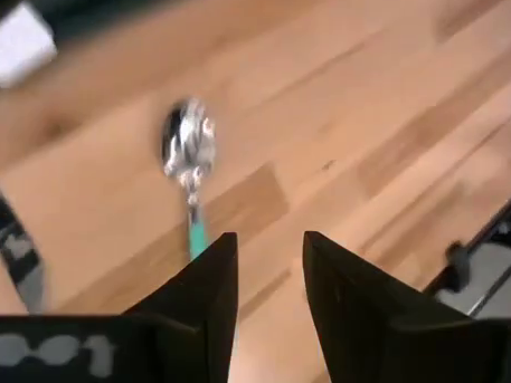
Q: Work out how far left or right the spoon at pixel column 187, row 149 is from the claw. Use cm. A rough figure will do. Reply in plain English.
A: Laterally, the spoon lies away from the gripper tips by 5 cm to the left.
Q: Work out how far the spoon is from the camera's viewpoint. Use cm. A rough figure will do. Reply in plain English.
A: The depth at the spoon is 25 cm.
